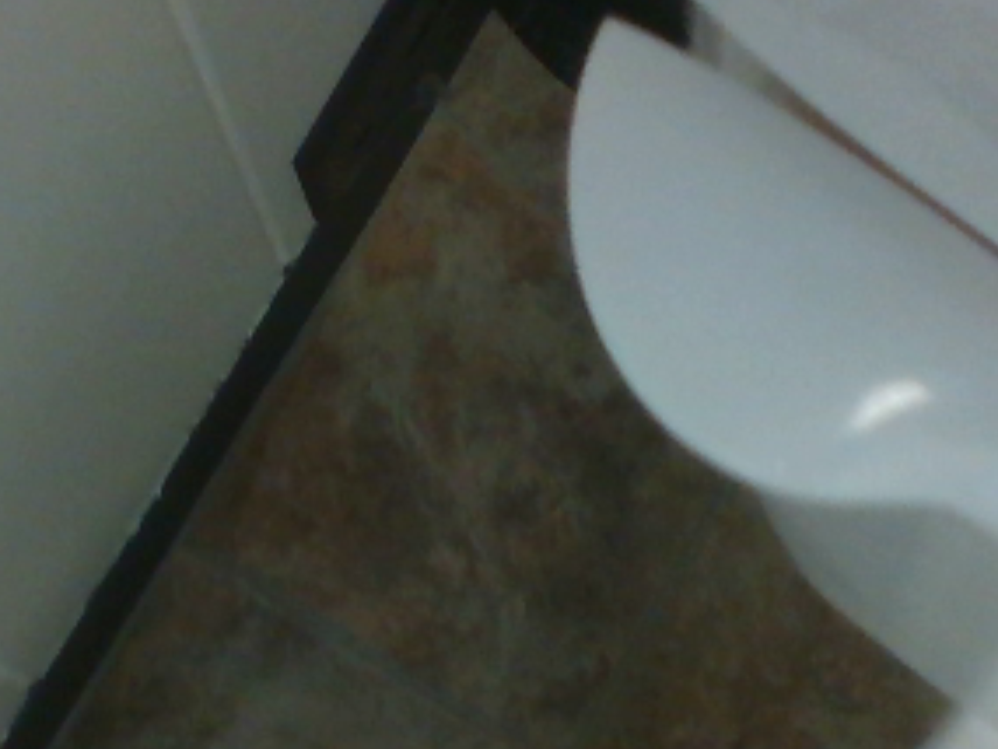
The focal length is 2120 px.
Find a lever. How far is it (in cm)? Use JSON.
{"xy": [856, 323], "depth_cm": 19.5}
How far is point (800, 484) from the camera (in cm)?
19.8
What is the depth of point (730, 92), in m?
0.196
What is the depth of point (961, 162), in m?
0.180
